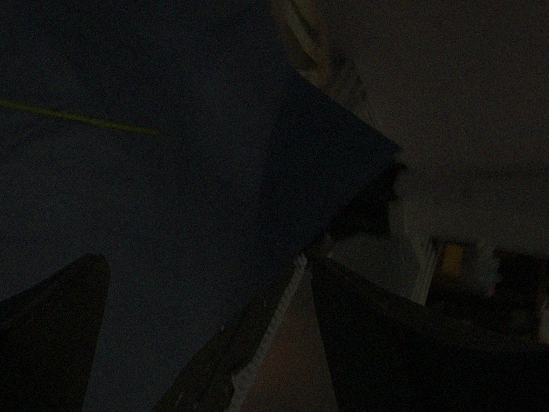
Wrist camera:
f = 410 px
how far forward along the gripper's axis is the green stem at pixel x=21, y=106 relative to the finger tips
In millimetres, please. 175 millimeters
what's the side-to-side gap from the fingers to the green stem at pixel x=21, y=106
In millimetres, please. 143 millimeters to the left
